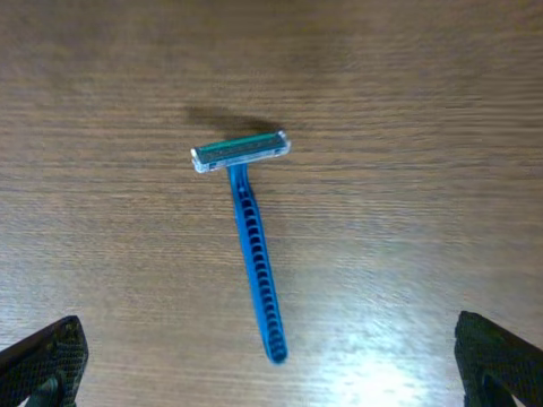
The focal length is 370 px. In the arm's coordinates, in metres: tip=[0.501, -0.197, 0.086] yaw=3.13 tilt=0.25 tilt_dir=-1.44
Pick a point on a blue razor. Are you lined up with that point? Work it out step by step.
Blue razor: at (233, 153)
Where the gripper would land: (268, 241)
Gap right in the picture ~ -0.016 m
Gap up in the picture ~ 0.043 m
Picture right, in the arm's axes = (cos(yaw), sin(yaw)) = (cos(3.13), sin(3.13)) = (-1.000, 0.012)
Picture up, in the arm's axes = (-sin(yaw), cos(yaw)) = (-0.012, -1.000)
Move = gap right * picture right + gap up * picture up = -0.016 * (-1.000, 0.012) + 0.043 * (-0.012, -1.000) = (0.015, -0.043) m
Goal = tip + move = (0.501, -0.197) + (0.015, -0.043) = (0.516, -0.240) m
Length of the move = sqrt(0.015**2 + (-0.043)**2) = 0.046 m
Lined up (within 0.02 m)? 0.046 >= 0.02, so no
